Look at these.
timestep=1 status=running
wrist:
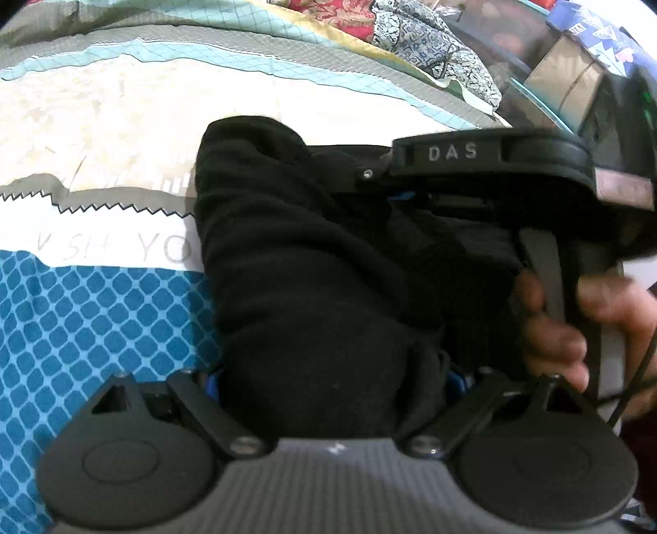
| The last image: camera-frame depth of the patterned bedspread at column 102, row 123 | 0.179 m |
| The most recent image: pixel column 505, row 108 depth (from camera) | 0.827 m |
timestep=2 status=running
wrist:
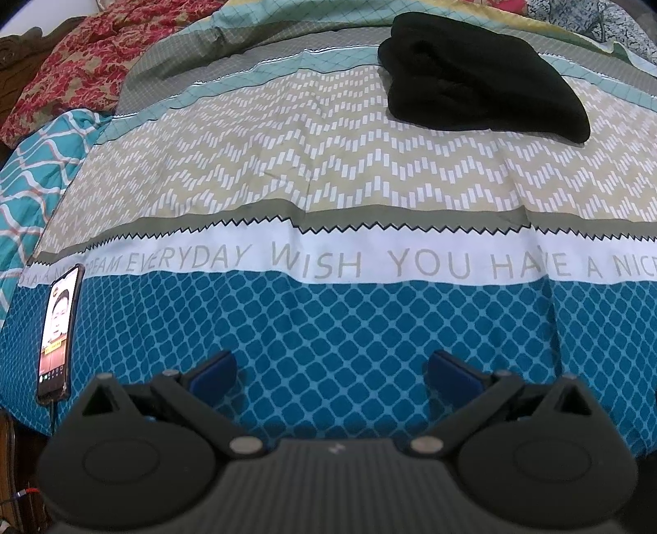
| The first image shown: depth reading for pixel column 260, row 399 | 0.092 m |
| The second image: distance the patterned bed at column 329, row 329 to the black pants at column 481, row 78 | 0.264 m |
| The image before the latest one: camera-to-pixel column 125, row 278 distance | 0.132 m |
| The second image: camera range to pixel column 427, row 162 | 0.238 m |
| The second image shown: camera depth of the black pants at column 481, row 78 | 0.218 m |
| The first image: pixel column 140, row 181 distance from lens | 0.166 m |
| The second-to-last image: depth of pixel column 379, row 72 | 0.487 m |
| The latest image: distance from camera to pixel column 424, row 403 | 0.150 m |
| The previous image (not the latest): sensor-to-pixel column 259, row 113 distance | 0.273 m |
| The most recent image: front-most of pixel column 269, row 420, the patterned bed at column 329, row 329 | Pixel column 269, row 420 |
